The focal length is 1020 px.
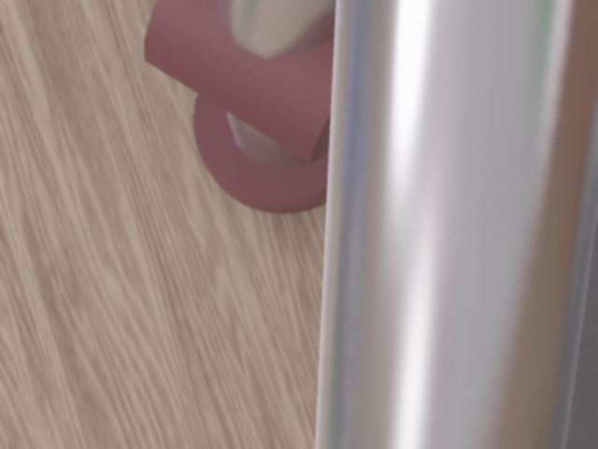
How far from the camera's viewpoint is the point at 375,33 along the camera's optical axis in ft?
0.708

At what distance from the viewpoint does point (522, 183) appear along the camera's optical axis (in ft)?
0.702

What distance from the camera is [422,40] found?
208 millimetres

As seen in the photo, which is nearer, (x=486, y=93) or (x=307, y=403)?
(x=486, y=93)

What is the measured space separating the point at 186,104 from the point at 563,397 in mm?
456

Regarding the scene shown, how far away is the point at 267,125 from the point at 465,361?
0.826ft

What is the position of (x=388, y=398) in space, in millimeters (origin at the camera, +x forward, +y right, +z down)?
(236, 21, 40)

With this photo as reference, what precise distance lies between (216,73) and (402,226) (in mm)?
248

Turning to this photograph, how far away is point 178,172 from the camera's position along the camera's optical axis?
0.656 m

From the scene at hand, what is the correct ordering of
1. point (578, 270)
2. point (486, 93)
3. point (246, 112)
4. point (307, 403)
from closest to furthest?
1. point (486, 93)
2. point (578, 270)
3. point (246, 112)
4. point (307, 403)

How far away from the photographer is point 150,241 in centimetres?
65.0

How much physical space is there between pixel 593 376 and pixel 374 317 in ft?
3.901

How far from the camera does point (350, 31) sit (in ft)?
0.730

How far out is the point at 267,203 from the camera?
0.620m

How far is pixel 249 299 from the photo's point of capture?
64.4 cm

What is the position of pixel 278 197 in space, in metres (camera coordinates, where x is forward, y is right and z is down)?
(0.618, -0.012, -0.016)

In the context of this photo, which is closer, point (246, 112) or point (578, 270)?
point (578, 270)

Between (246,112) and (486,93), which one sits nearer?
(486,93)

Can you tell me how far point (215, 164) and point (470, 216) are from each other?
41.6 cm

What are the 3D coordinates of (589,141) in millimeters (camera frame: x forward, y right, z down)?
(221, 63, -18)

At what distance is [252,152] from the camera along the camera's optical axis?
0.597 m

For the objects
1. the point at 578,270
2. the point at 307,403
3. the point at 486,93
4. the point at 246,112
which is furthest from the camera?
the point at 307,403

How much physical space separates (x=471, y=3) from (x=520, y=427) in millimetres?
98
